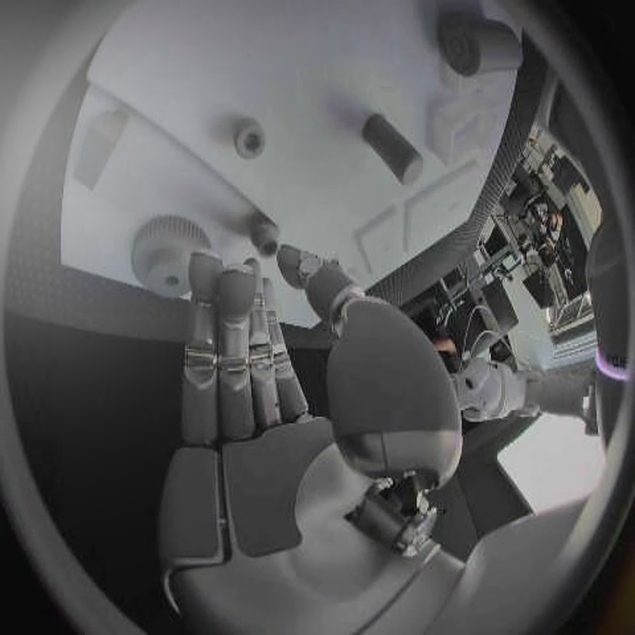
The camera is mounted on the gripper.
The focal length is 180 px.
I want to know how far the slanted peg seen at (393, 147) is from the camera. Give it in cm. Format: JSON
{"estimate_cm": 6.7}
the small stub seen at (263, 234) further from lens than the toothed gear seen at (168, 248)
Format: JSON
{"estimate": true}
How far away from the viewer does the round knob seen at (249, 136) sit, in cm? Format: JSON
{"estimate_cm": 5.6}
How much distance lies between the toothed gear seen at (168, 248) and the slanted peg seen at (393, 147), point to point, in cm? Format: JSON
{"estimate_cm": 13.6}
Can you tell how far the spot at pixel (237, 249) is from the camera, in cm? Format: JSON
{"estimate_cm": 13.4}
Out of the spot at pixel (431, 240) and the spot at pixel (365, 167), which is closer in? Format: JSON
{"estimate": "spot at pixel (365, 167)"}
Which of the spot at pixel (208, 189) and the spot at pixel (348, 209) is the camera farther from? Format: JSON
{"estimate": "spot at pixel (348, 209)"}
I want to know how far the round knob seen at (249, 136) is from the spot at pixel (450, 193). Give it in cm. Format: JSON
{"estimate_cm": 23.2}
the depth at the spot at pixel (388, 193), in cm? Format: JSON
{"estimate_cm": 14.0}
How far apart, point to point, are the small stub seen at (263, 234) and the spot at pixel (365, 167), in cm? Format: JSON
{"estimate_cm": 8.1}
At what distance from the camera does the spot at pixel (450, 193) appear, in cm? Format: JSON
{"estimate_cm": 16.1}
